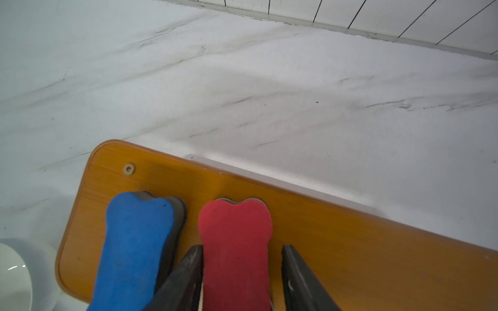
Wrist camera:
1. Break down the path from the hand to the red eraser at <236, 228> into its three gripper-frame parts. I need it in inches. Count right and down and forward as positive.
[-0.1, -0.9, -0.1]
